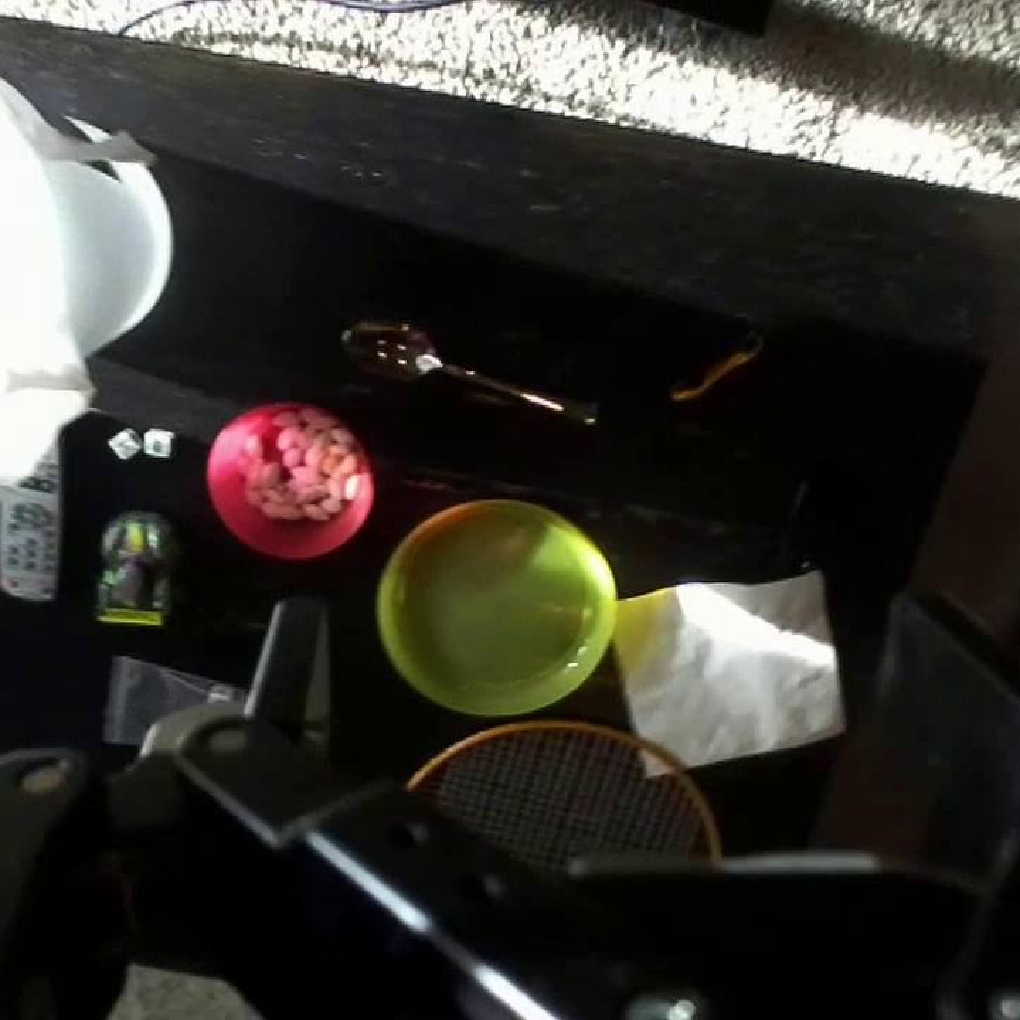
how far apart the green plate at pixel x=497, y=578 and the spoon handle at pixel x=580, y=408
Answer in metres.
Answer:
roughly 0.146 metres
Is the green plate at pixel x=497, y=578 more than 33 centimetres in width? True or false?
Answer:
false
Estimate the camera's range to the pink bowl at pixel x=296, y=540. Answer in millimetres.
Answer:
roughly 790 millimetres
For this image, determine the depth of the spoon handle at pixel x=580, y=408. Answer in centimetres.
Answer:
roughly 77.8 centimetres
